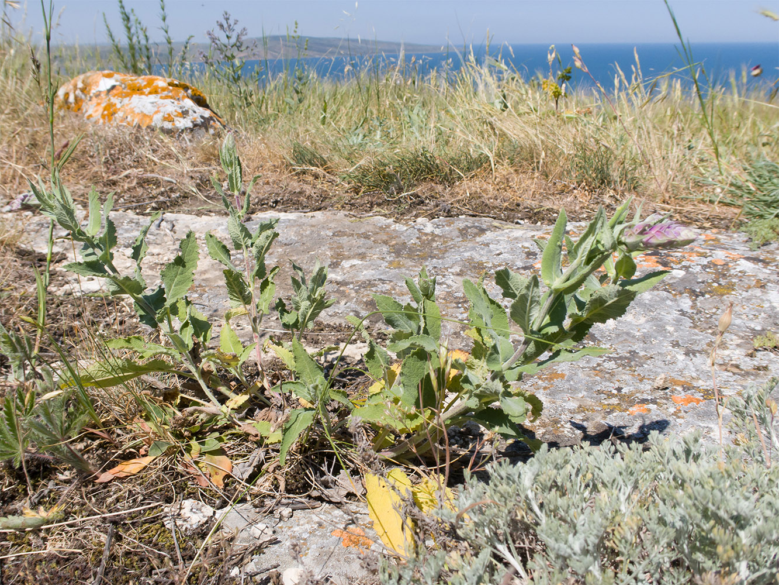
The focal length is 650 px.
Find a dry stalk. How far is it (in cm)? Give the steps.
Location: (713, 370)
Endpoints: (720, 457), (731, 301)
Span in pixels = √((731 − 720)² + (457 − 301)²) = 156 px
Physical span ≈ 11.1 cm
Depth = focal length × physical span ÷ span in pixels = 650 × 11.1 ÷ 156 = 46.2 cm
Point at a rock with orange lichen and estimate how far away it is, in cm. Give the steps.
Location: (138, 100)
Endpoints: (59, 90), (221, 119)
Span in pixels = √((221 − 59)² + (119 − 90)²) = 165 px
Physical span ≈ 37.7 cm
Depth = focal length × physical span ÷ span in pixels = 650 × 37.7 ÷ 165 = 148.5 cm
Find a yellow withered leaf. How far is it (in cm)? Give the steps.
Location: (390, 510)
Endpoints: (383, 478), (400, 554)
Span in pixels = √((400 − 383)² + (554 − 478)²) = 78 px
Physical span ≈ 5.2 cm
Depth = focal length × physical span ÷ span in pixels = 650 × 5.2 ÷ 78 = 43.3 cm
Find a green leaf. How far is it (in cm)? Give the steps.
Location: (117, 372)
Endpoints: (63, 381), (173, 366)
Span in pixels = √((173 − 63)² + (381 − 366)²) = 111 px
Physical span ≈ 8.5 cm
Depth = focal length × physical span ÷ span in pixels = 650 × 8.5 ÷ 111 = 49.8 cm
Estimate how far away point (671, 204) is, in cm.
101.8
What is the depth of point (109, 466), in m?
0.51
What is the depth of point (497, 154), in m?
1.16
